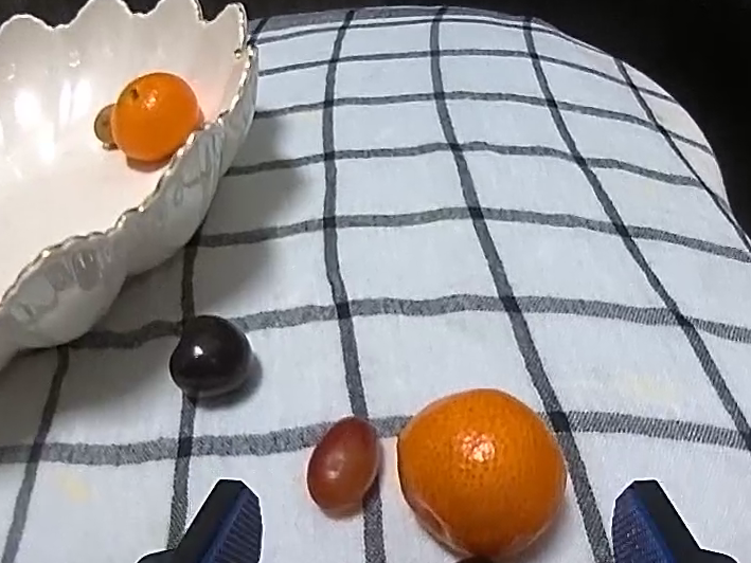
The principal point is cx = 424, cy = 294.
Locate the tangerine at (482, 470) in 3D relative to the camera. Output x, y, z in cm, where the axes are x forward, y left, z up. 14.8, -1.1, -3.6
